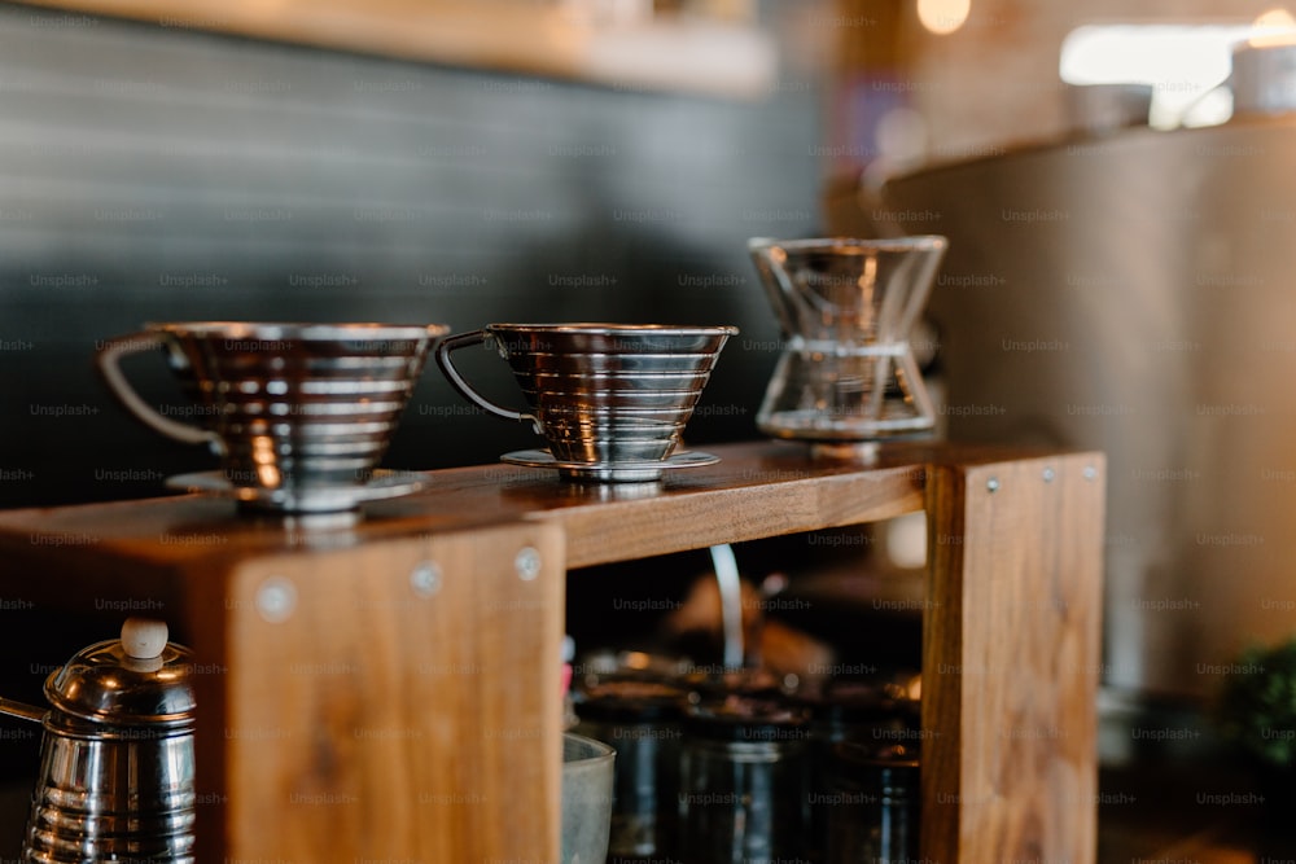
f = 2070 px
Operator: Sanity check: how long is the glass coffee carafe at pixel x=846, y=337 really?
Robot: It's about 113 mm long.
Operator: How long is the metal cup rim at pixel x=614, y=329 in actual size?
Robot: 113 mm.
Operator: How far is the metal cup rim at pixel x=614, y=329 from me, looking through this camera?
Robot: The depth is 931 mm.
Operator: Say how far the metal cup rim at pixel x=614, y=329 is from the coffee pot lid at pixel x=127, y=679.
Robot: Straight line: 264 mm.
